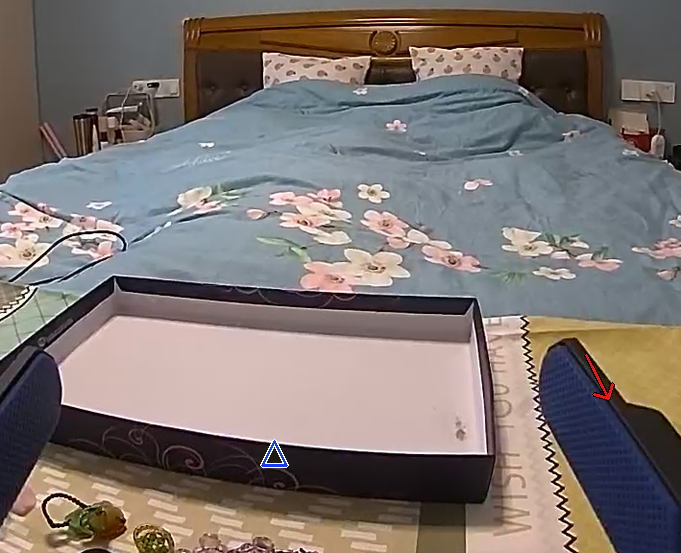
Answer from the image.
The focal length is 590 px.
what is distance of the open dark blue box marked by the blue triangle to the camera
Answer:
~0.285 meters
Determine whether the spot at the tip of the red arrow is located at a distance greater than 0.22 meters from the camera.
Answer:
no
